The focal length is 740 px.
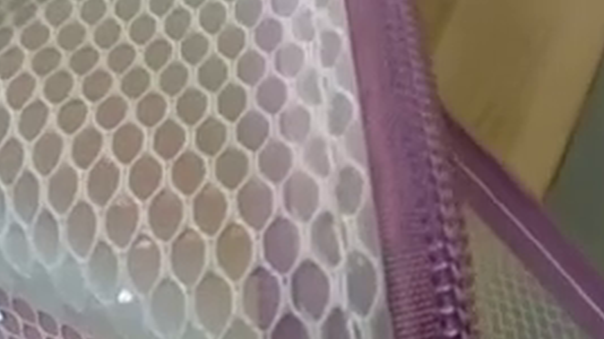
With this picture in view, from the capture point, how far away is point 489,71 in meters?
0.28

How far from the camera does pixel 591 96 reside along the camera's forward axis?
11.57 inches

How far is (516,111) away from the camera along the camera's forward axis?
0.28 metres

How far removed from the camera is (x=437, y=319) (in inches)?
2.82

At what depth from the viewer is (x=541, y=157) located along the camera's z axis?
0.28 metres

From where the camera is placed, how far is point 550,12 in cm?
30.1

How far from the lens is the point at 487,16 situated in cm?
29.1

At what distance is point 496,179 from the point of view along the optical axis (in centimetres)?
26.5

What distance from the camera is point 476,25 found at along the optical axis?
0.945 ft
